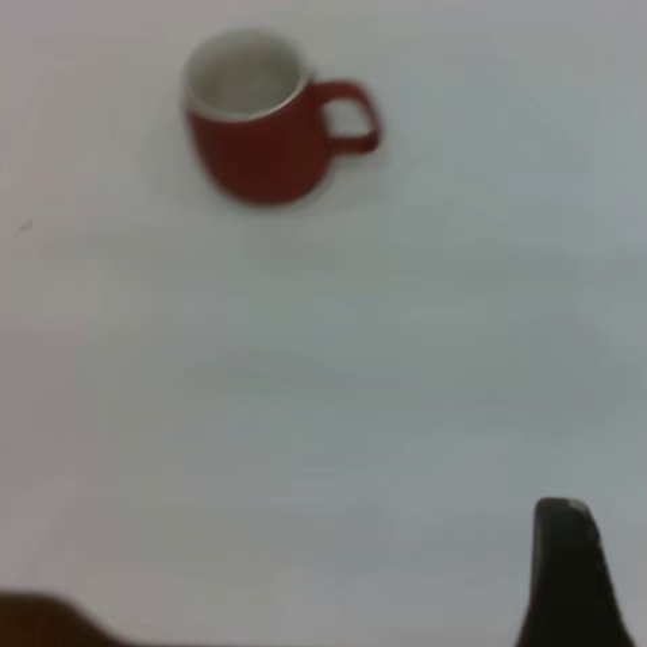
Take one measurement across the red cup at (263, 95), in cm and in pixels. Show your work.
Actual size ≈ 11.1 cm
Endpoints: (224, 34), (318, 181)
Size in the image = √((318 − 224)² + (181 − 34)²) = 174 px
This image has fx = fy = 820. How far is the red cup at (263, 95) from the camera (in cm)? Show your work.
Distance from the camera = focal length × actual size / size in the image = 820 × 11.1 / 174 = 52.3 cm
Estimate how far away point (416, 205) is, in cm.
56.2
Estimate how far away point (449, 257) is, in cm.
54.4
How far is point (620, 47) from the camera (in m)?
0.62
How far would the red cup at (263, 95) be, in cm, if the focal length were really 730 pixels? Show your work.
Distance from the camera = focal length × actual size / size in the image = 730 × 11.1 / 174 = 46.6 cm
